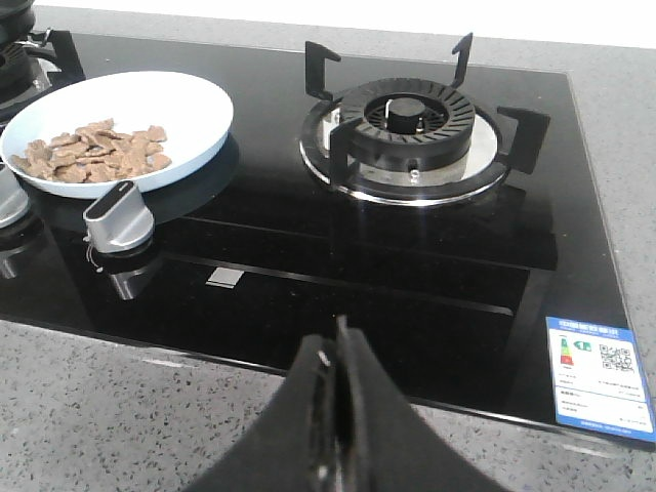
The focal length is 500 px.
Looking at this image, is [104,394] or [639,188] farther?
[639,188]

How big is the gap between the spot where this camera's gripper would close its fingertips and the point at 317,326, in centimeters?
17.6

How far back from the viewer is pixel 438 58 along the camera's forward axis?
58.6 cm

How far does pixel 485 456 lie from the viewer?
0.241 m

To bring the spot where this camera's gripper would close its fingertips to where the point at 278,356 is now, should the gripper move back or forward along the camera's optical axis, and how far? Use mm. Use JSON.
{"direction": "forward", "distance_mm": 161}

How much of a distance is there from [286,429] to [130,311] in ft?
0.828

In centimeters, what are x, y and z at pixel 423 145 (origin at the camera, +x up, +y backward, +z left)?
(6.6, -37.6, -7.4)

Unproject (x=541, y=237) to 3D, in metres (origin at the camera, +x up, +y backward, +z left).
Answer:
(-0.002, -0.346, -0.148)

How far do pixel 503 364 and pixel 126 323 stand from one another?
0.213m

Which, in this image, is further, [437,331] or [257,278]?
[257,278]

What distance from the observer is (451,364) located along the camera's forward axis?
27.2 centimetres

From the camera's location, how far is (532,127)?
1.174 ft

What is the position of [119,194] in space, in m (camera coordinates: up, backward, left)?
(0.025, -0.323, 0.131)

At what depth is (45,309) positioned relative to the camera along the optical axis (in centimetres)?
30.5

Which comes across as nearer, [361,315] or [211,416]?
[211,416]

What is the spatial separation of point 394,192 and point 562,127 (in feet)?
0.645

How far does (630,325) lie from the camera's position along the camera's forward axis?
289mm

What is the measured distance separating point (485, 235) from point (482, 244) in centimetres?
1.0

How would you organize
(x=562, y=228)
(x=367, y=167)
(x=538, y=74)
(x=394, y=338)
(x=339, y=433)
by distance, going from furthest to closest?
(x=538, y=74), (x=367, y=167), (x=562, y=228), (x=394, y=338), (x=339, y=433)

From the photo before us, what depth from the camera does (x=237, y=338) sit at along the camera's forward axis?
0.286 m

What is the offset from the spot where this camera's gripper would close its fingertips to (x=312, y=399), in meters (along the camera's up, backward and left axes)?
(0.005, 0.032, 0.005)

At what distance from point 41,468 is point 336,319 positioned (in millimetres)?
162

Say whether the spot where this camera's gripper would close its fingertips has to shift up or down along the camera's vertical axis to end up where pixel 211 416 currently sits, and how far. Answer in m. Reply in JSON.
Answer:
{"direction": "down", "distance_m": 0.061}

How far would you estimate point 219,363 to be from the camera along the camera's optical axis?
280 millimetres

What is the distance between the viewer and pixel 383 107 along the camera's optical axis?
1.427ft

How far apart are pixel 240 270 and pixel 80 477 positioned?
13.9 cm

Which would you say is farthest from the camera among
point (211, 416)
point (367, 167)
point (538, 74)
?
point (538, 74)
